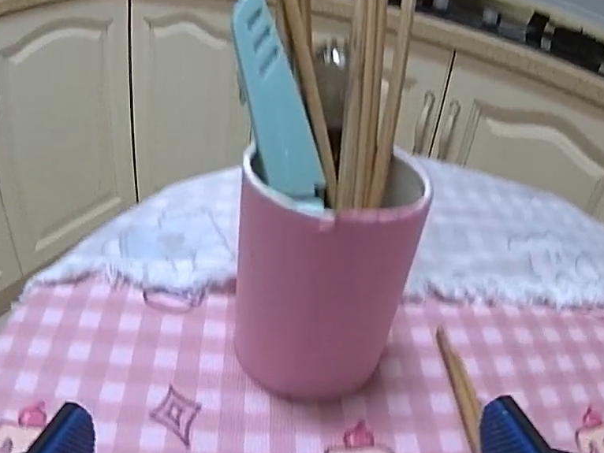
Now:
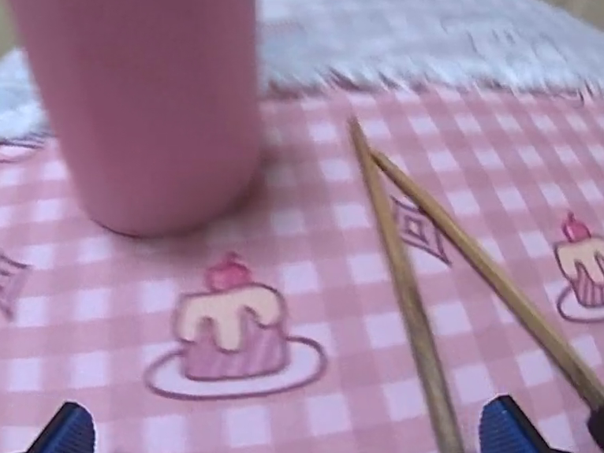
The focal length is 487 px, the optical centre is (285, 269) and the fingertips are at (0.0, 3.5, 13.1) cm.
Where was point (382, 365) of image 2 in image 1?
out of view
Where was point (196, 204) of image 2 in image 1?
[339, 384]
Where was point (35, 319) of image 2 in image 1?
[207, 448]
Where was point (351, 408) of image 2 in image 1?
out of view
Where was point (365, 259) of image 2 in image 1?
[450, 435]
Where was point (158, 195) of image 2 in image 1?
[320, 376]
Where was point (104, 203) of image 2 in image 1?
[274, 372]
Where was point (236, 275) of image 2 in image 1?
[365, 437]
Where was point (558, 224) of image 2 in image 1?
[580, 415]
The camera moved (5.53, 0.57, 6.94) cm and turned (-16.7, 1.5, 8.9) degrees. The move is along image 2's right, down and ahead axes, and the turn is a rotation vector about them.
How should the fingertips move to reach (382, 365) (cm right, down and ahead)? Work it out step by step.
Match in image 1: out of view, so can't triangulate
Estimated depth: about 14.8 cm
Right of the camera = (x - centre x) * depth / focal length = (382 - 285) * 14.8 / 487 = 2.9 cm
Down from the camera = (y - centre y) * depth / focal length = (365 - 269) * 14.8 / 487 = 2.9 cm
Offset = (right, down, depth) - fingertips = (2.9, 2.9, 14.8) - (0.0, 3.5, 13.1) = (2.9, -0.6, 1.7) cm
Between the fingers? no
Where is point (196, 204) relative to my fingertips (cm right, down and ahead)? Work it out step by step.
Match in image 1: (339, 384)
Lens distortion: small
With the camera's turn undone = (339, 384) rotated by (16.7, -1.5, -8.9) degrees = (331, 232)
Disparity in x = 331 - 196 = 135 px
Pixels from centre = 331 - 285 = 46 px
Depth = (focal length * move right - pixels from centre * move ahead) / disparity = (487 * 5.53 - 46 * 6.94) / 135 = (2693.11 - 319.24) / 135 = 2373.87 / 135 = 17.6 cm
Right of the camera = (x - centre x) * depth / focal length = (196 - 285) * 17.6 / 487 = -3.2 cm
Down from the camera = (y - centre y) * depth / focal length = (204 - 269) * 17.6 / 487 = -2.3 cm
Offset = (right, down, depth) - fingertips = (-3.2, -2.3, 17.6) - (0.0, 3.5, 13.1) = (-3.2, -5.8, 4.5) cm
Between the fingers? no
